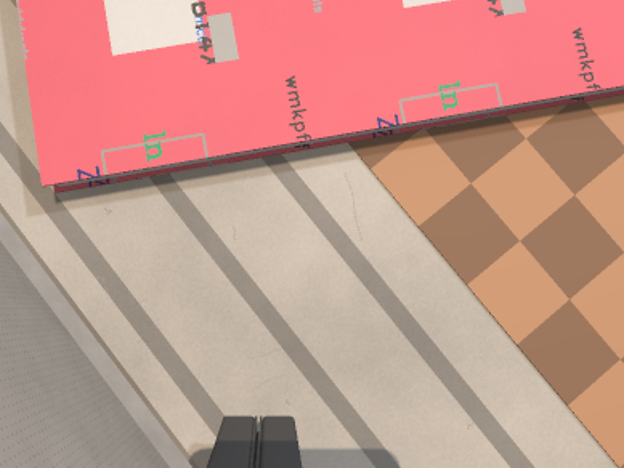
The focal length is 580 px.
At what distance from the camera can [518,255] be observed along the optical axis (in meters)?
0.174

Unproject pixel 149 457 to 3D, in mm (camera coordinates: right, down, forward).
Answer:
(-220, 304, 768)

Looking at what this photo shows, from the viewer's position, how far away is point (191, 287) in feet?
0.551

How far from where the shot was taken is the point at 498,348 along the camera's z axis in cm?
17.1

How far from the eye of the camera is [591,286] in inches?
6.87

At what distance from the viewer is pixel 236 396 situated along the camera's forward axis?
165 mm

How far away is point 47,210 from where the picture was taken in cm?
16.8

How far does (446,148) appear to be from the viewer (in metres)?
0.177

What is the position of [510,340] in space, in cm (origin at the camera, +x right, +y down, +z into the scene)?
(5.9, 3.2, 17.2)

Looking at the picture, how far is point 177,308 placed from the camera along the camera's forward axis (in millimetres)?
167

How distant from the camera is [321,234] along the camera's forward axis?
0.565 feet
